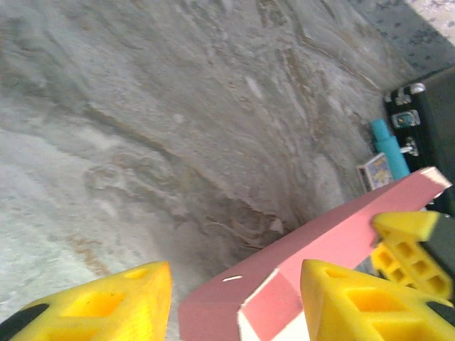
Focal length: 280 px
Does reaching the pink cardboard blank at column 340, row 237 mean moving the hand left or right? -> right
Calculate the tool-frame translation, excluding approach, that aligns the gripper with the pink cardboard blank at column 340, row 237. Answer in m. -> 0.071 right, 0.050 down
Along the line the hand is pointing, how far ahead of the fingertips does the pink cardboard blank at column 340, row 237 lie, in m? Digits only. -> 0.082
